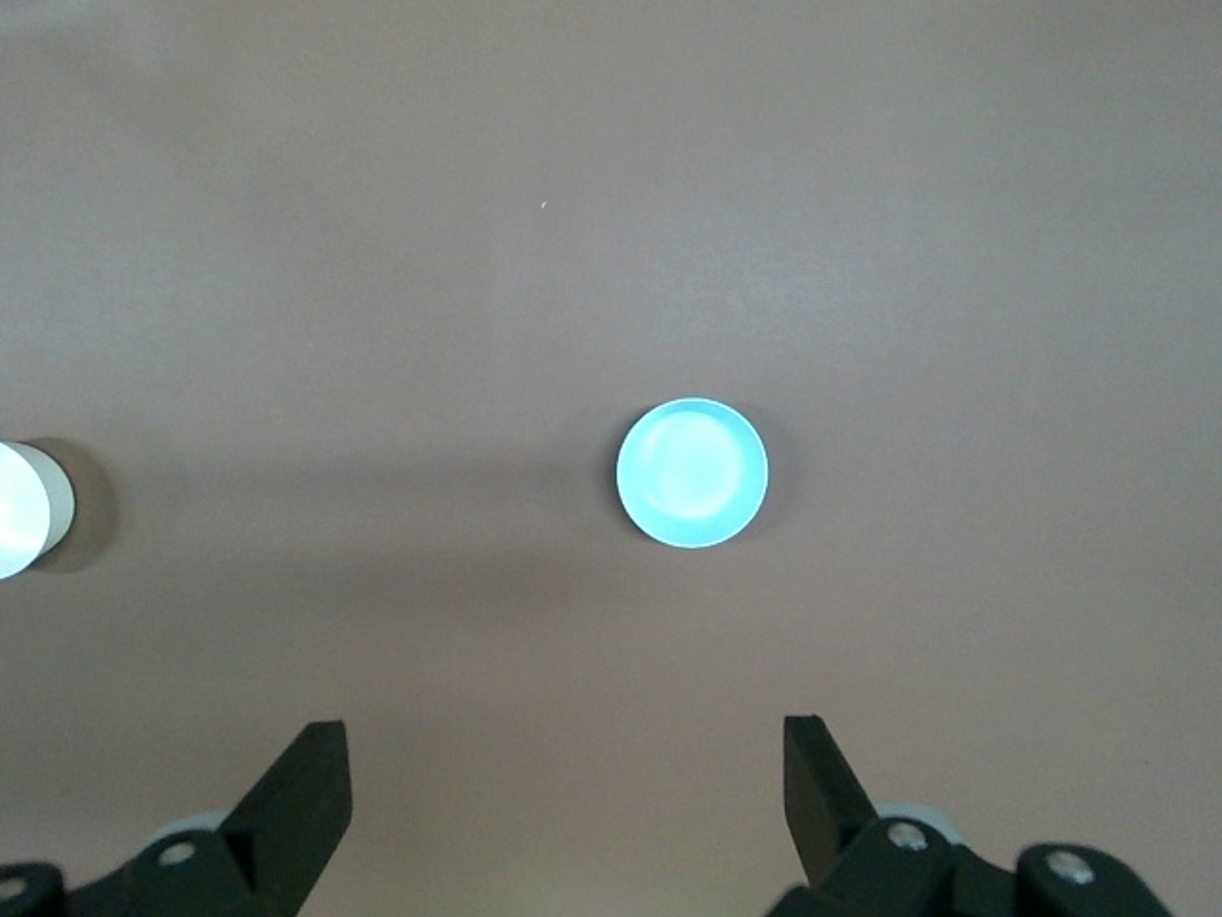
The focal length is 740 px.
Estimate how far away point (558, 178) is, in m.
0.602
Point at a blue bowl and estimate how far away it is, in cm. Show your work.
Pixel: (692, 474)
Endpoints: (615, 473), (768, 473)
Size in the image = 768 - 615 = 153 px
Real size ≈ 12.4 cm
Distance = focal length · real size / size in the image = 740 · 12.4 / 153 = 60.0 cm
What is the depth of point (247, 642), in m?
0.661
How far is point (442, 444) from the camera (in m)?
0.633
